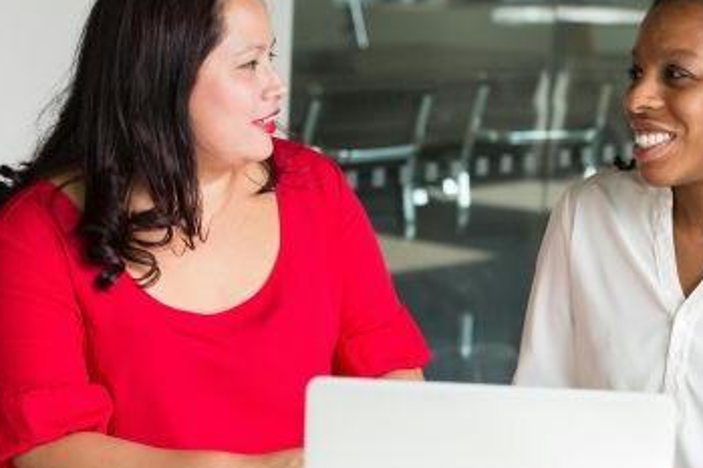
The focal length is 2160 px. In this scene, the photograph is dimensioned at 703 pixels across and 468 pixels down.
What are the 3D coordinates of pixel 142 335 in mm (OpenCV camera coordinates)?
(-262, 127, 2712)

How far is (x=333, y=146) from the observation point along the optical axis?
5991mm

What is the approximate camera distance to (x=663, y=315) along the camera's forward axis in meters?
2.90

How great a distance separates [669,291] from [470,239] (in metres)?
3.34

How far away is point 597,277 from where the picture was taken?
9.81ft

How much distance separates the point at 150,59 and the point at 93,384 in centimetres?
42

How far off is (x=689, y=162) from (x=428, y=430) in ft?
3.22

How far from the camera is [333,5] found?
6.03 m

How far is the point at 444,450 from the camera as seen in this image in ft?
6.66

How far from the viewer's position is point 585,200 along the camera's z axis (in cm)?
303

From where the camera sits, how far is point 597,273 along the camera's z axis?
2.99 m

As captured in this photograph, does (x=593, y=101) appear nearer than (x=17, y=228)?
No

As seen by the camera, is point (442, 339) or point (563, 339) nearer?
point (563, 339)

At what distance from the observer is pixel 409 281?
6248 millimetres

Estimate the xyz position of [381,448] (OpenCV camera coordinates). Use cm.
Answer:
(3, 20, 204)

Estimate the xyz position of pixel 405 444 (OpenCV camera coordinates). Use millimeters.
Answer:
(51, 199, 2033)

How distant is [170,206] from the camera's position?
2779 millimetres

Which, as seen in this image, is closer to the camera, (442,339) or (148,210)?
(148,210)

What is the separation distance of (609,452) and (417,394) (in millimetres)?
189

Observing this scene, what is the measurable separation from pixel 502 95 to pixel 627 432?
13.6 ft

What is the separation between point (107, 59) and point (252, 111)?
200mm
